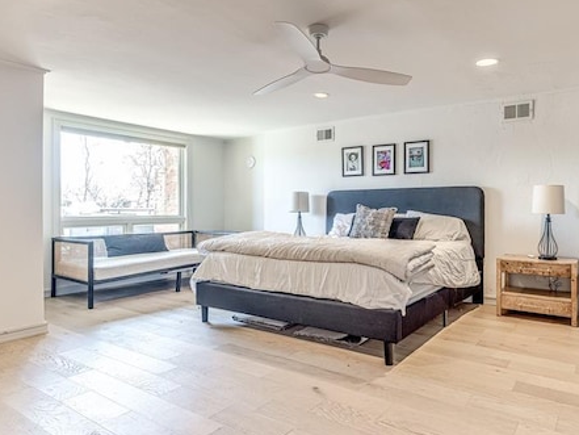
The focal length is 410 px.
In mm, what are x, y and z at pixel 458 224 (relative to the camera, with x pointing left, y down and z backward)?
(-1898, 69, -4460)

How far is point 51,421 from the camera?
230 centimetres

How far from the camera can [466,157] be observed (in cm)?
462

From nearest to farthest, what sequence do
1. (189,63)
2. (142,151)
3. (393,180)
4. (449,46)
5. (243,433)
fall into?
(243,433), (449,46), (189,63), (393,180), (142,151)

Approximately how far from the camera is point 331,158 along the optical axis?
5.84 m

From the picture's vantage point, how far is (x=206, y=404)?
2419 millimetres

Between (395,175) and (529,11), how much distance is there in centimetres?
296

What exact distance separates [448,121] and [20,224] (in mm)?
4461

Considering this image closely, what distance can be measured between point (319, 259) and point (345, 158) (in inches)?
108

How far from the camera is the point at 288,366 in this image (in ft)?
9.60

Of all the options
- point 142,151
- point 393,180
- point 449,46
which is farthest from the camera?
point 142,151

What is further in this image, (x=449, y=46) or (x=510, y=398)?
(x=449, y=46)

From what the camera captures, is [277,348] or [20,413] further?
[277,348]

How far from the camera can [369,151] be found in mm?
5420

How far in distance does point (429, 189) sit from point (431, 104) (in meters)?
1.01

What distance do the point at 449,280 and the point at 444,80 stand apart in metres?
1.88

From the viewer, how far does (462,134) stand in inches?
182

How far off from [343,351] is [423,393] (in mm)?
837

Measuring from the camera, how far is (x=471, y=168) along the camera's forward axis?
4595mm

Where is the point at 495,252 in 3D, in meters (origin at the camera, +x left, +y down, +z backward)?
(-2.31, 0.39, -4.46)

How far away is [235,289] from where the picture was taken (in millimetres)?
3771

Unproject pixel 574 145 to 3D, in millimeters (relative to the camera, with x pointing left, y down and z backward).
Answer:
(-2927, -740, -3934)

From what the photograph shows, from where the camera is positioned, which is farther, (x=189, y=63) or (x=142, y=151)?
(x=142, y=151)
